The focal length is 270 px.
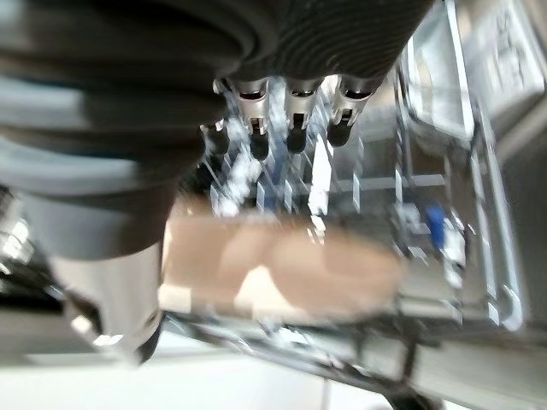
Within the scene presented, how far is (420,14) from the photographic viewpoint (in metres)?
0.065

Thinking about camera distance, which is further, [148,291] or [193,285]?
[193,285]

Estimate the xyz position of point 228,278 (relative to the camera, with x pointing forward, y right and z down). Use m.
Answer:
(0.134, -0.016, 0.030)

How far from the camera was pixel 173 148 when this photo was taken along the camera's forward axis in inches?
2.27

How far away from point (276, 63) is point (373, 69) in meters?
0.030

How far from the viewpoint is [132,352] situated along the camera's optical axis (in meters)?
0.100

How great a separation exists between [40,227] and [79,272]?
1.5cm

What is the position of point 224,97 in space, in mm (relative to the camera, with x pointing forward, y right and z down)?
(62, -8, -27)

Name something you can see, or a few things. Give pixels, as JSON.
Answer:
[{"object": "plate", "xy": [282, 273]}]

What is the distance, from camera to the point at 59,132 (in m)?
0.047

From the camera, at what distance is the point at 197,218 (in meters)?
0.146

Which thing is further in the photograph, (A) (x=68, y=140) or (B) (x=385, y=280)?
(B) (x=385, y=280)

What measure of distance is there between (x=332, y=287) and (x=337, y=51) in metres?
0.091

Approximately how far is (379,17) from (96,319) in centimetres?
11.7

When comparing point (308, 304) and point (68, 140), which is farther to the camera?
point (308, 304)

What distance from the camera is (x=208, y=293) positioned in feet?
0.441

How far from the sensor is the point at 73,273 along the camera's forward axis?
0.069 meters

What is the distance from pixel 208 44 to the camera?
48 mm
